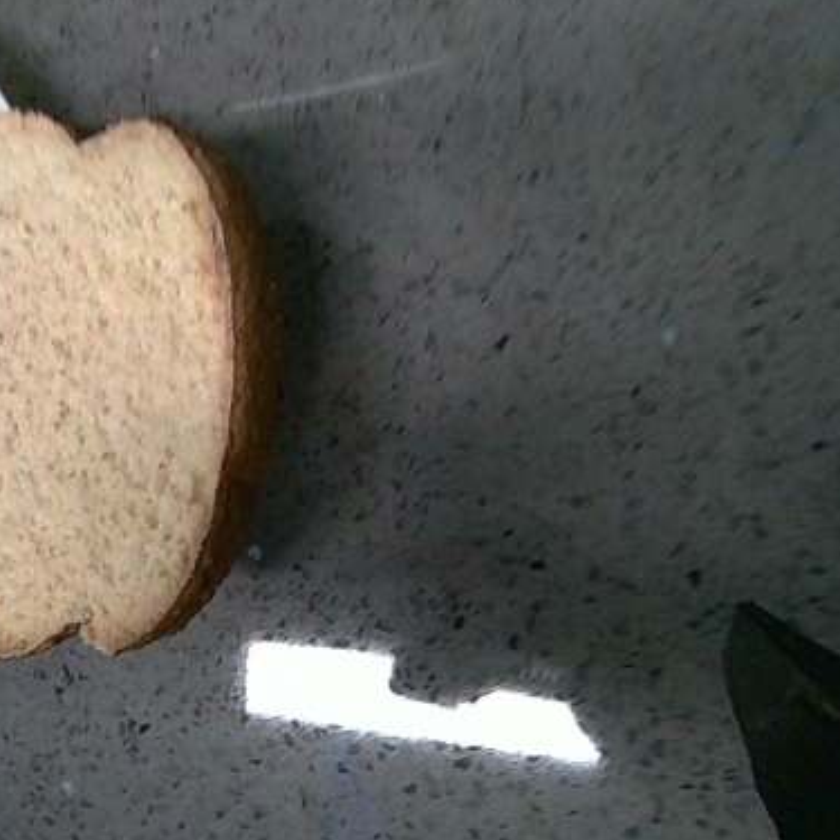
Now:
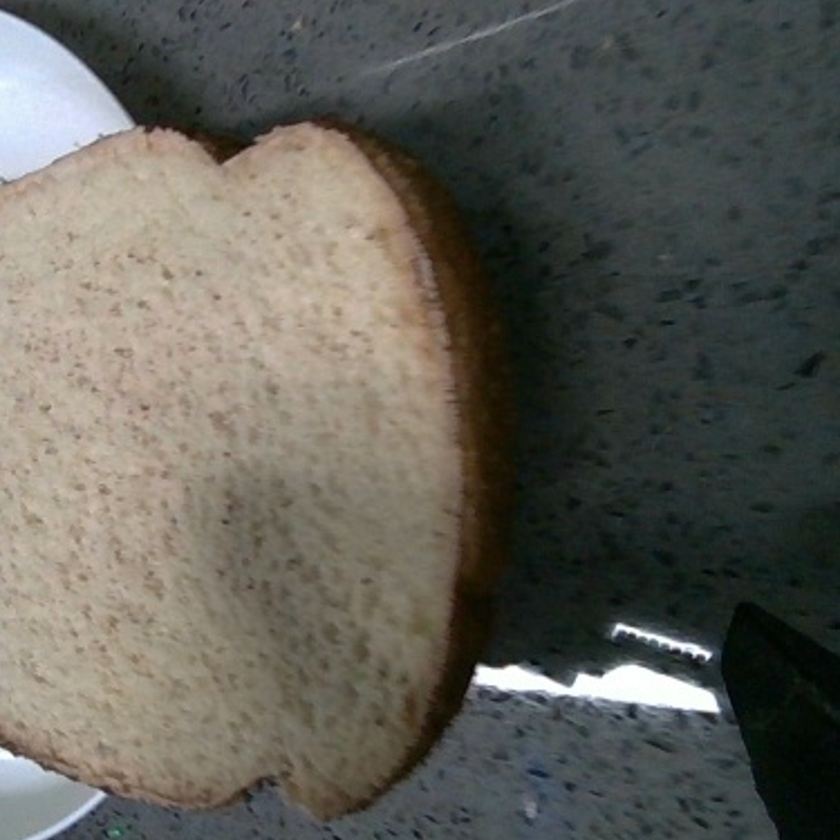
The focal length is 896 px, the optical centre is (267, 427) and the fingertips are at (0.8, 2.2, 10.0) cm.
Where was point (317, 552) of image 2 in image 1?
[126, 446]
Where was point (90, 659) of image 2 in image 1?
out of view
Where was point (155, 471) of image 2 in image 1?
[4, 387]
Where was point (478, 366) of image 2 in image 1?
[253, 306]
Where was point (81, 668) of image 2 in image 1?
out of view
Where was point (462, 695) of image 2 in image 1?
[227, 561]
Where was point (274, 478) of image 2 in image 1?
[98, 390]
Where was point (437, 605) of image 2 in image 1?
[210, 482]
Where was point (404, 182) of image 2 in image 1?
[211, 170]
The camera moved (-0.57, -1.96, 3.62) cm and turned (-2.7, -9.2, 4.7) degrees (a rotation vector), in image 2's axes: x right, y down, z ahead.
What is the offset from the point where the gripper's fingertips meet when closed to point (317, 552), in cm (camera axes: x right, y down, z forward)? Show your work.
Same point in image 1: (126, 446)
Lens distortion: small
With the camera's turn undone = (126, 446) rotated by (2.7, 9.2, -4.7) degrees = (271, 409)
Disparity in y = 409 − 552 = -143 px
Pixels from centre = 409 − 427 = -18 px
Depth = (focal length × move down − pixels from centre × move ahead) ÷ disparity = (896 × (-1.96) − (-18) × 3.62) ÷ (-143) = (-1756.16 − (-65.16)) ÷ (-143) = -1691 ÷ (-143) = 11.8 cm
Right of the camera = (x − centre x) × depth ÷ focal length = (317 − 267) × 11.8 ÷ 896 = 0.7 cm
Down from the camera = (y − centre y) × depth ÷ focal length = (552 − 427) × 11.8 ÷ 896 = 1.6 cm
Offset = (right, down, depth) − fingertips = (0.7, 1.6, 11.8) − (0.8, 2.2, 10.0) = (-0.1, -0.6, 1.8) cm
Between the fingers? no
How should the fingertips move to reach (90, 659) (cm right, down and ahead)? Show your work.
Same point in image 1: out of view, so can't triangulate
Depth ≈ 14.9 cm
Right of the camera = (x − centre x) × depth ÷ focal length = (90 − 267) × 14.9 ÷ 896 = -2.9 cm
Down from the camera = (y − centre y) × depth ÷ focal length = (659 − 427) × 14.9 ÷ 896 = 3.9 cm
Offset = (right, down, depth) − fingertips = (-2.9, 3.9, 14.9) − (0.8, 2.2, 10.0) = (-3.7, 1.7, 4.9) cm
Between the fingers? no
